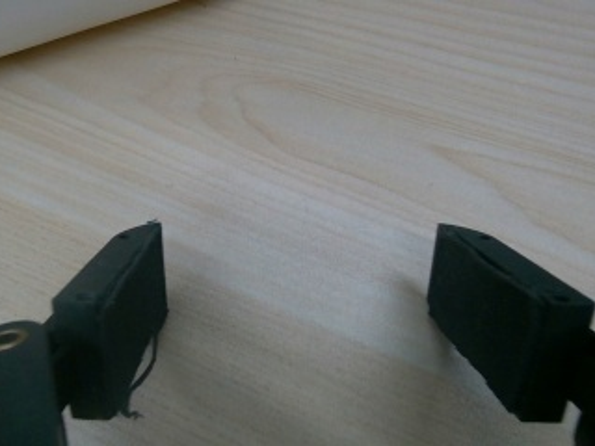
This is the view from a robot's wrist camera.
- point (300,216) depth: 11.8 centimeters
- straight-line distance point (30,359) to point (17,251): 7.0 centimeters
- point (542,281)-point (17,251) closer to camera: point (542,281)
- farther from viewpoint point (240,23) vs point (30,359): point (240,23)
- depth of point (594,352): 6.5 centimeters
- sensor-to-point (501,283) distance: 7.1 centimeters
